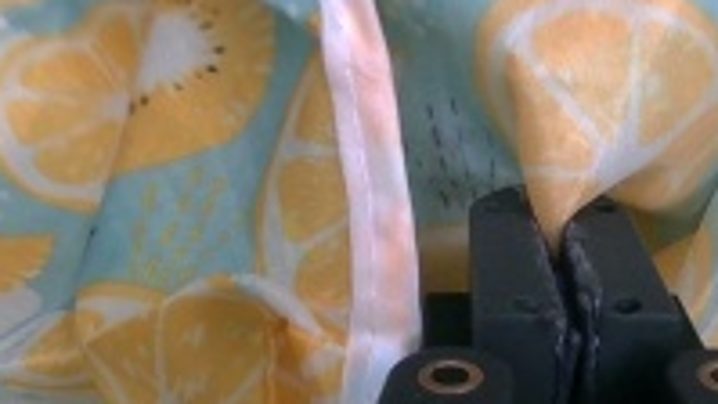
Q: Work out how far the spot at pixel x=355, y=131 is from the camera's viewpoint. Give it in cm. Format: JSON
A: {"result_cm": 10.4}
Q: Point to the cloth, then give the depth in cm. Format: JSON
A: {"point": [611, 73], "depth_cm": 10.8}
